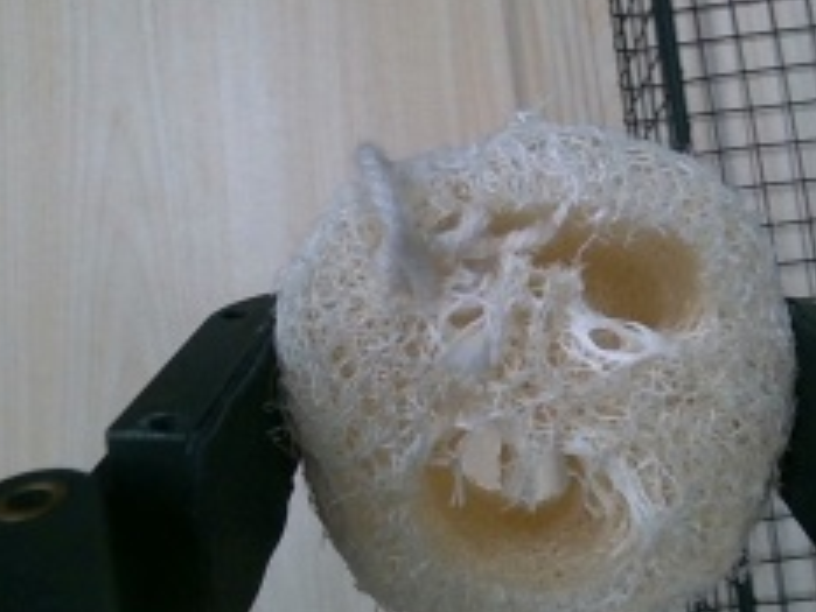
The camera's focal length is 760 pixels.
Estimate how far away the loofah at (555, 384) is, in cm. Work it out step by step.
Actual span ≈ 5.4 cm
Endpoints: (296, 432), (788, 342)
Apparent span = √((788 − 296)² + (432 − 342)²) = 500 px
Depth = focal length × actual span ÷ apparent span = 760 × 5.4 ÷ 500 = 8.2 cm
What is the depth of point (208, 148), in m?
0.263
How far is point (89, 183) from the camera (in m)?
0.264
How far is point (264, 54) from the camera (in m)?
0.266
